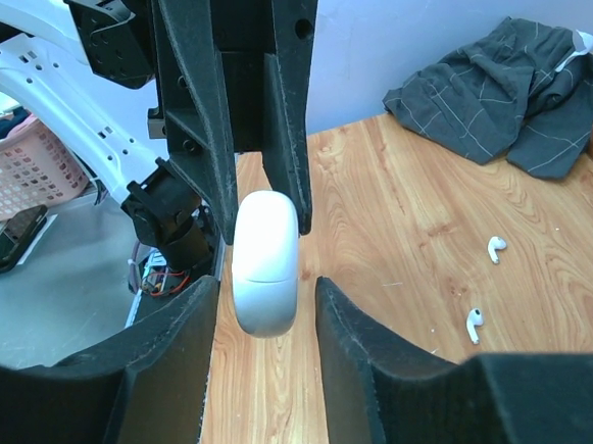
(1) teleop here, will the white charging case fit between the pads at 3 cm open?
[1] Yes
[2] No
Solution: 1
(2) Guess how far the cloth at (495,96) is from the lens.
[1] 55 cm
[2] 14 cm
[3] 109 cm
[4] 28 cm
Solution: 1
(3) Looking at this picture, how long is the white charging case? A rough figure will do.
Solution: 5 cm
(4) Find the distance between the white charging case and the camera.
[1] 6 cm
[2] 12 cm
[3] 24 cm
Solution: 2
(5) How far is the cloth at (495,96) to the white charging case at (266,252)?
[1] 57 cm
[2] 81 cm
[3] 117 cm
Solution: 1
